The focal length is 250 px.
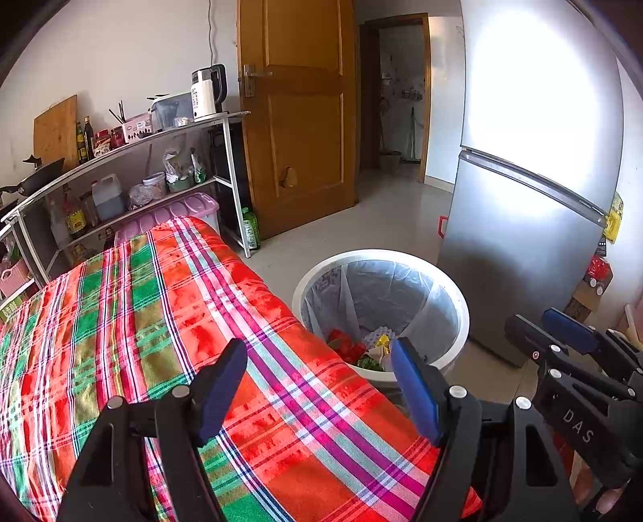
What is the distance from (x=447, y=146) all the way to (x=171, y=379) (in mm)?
2603

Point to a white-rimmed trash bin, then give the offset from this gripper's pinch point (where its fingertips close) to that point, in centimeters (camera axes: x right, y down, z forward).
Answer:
[459, 299], offset (19.9, -0.3, 17.6)

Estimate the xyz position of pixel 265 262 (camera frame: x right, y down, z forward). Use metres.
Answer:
(-0.260, -0.073, 1.224)

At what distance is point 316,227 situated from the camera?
149.9cm

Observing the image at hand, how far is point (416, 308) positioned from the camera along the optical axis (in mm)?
407

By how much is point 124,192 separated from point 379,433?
139.6cm

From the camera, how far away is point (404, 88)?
8.548ft

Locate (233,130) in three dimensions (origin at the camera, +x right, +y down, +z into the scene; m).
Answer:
(-0.446, -0.776, 1.094)

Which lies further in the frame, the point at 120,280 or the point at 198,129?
the point at 198,129

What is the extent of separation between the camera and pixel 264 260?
48.72 inches

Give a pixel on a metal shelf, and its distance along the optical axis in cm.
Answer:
[230, 155], 92.3 cm

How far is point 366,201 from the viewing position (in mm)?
1838

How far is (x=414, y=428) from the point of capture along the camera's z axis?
0.148 meters

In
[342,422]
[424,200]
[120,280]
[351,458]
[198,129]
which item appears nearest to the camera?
[351,458]

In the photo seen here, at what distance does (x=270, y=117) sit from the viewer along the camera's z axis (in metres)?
1.033

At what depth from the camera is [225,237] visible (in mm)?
1375

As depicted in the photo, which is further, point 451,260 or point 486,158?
point 451,260

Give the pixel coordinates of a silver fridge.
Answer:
(535, 201)

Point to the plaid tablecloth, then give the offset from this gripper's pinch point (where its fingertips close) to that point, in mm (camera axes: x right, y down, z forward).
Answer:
(161,313), offset (-180, 8, 112)

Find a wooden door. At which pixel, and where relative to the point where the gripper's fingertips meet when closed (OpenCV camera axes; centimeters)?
(302, 113), offset (-8.4, -91.5, 99.0)

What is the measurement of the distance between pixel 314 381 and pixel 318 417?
3.1cm

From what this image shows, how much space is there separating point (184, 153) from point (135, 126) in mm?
322
